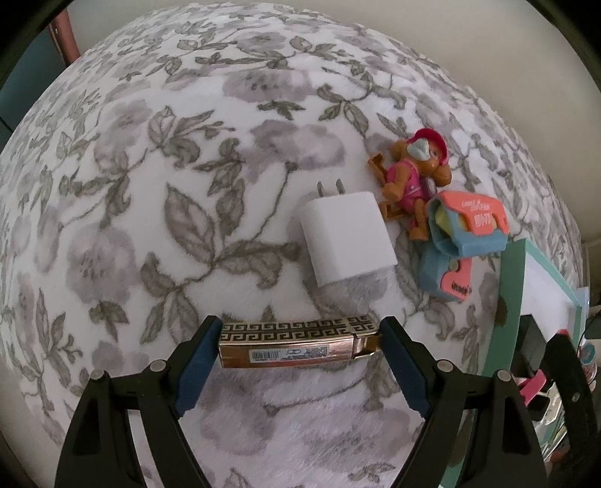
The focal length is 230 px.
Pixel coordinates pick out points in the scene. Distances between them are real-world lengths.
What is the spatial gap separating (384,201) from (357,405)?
0.13 metres

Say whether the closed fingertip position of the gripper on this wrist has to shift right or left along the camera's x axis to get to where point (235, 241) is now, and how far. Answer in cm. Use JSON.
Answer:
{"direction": "left", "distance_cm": 3.6}

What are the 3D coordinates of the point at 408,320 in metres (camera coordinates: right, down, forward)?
(0.068, 0.039, 0.131)

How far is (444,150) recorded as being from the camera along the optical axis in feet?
0.41

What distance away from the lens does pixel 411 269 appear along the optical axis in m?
0.14

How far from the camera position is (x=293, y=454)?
4.10 inches

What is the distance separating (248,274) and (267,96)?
0.14m

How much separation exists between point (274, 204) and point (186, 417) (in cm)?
14.1

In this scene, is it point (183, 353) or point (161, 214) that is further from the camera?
point (161, 214)

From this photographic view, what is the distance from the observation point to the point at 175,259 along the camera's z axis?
0.12 metres

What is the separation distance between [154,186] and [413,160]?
0.565 ft

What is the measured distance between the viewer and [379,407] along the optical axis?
4.61 inches

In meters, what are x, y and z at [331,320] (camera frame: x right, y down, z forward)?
(0.016, 0.032, 0.116)

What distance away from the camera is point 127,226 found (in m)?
0.12

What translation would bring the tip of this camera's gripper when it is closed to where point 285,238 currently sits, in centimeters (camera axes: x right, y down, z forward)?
(-0.8, -4.6, 0.1)

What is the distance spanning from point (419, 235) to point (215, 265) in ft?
0.40

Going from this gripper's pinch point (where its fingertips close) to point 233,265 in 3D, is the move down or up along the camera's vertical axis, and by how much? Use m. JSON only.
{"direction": "up", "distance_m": 0.031}

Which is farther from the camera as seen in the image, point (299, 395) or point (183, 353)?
point (299, 395)

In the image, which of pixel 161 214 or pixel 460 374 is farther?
pixel 161 214

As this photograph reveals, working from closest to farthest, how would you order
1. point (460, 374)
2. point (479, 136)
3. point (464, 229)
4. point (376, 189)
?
point (460, 374) < point (464, 229) < point (376, 189) < point (479, 136)

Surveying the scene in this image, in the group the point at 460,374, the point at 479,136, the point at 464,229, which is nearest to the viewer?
the point at 460,374

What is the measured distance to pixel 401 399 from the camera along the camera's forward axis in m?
0.12

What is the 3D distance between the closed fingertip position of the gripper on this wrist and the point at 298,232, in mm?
49

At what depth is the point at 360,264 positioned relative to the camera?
10.7 cm

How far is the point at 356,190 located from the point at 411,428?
0.565 ft

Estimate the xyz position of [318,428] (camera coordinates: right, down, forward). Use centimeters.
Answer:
(1.1, 10.1, 11.0)

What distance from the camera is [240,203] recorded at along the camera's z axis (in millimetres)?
132
